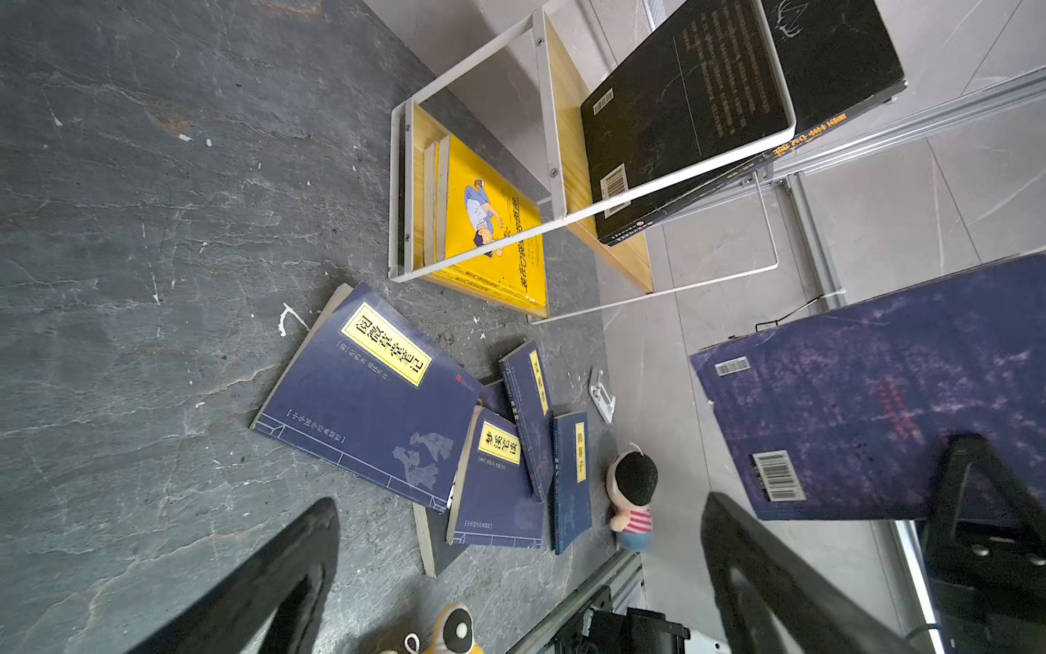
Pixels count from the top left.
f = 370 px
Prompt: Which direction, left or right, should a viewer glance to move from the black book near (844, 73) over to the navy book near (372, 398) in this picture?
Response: left

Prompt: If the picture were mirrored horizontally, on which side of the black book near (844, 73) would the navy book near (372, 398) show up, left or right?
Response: right

